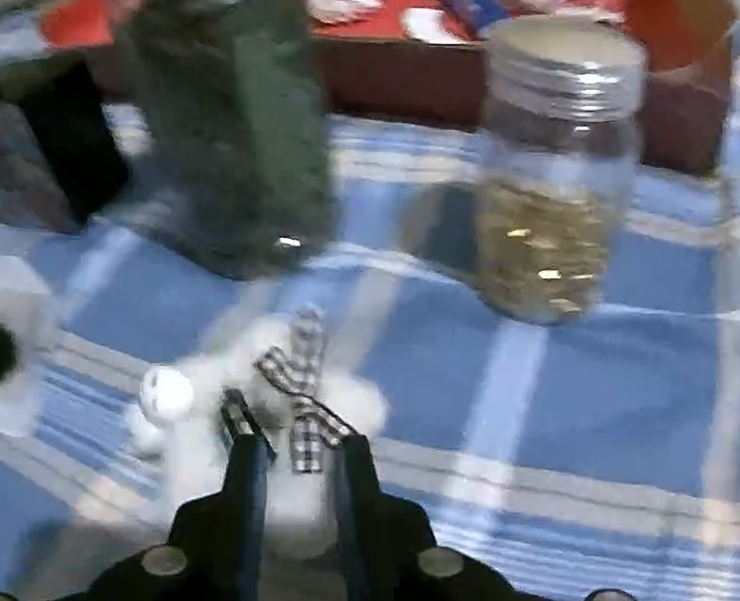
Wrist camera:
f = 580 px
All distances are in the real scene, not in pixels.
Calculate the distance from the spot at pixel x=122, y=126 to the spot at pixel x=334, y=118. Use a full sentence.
The distance of the spot at pixel x=122, y=126 from the spot at pixel x=334, y=118 is about 11.1 centimetres.

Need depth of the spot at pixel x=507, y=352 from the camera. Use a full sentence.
The spot at pixel x=507, y=352 has a depth from the camera of 15.8 centimetres.

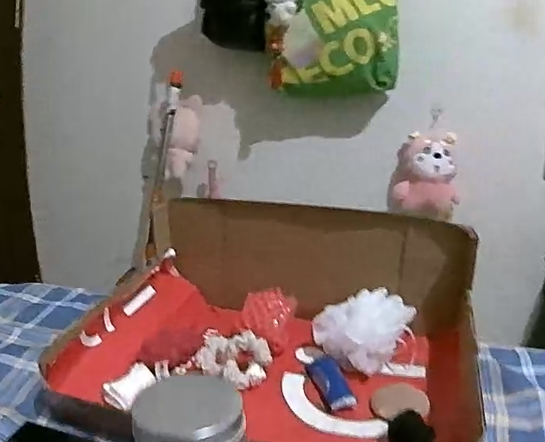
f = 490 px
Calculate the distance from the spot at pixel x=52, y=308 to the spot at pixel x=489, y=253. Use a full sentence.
The distance of the spot at pixel x=52, y=308 from the spot at pixel x=489, y=253 is about 119.2 centimetres.

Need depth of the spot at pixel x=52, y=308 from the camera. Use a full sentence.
The spot at pixel x=52, y=308 has a depth from the camera of 60.4 centimetres.

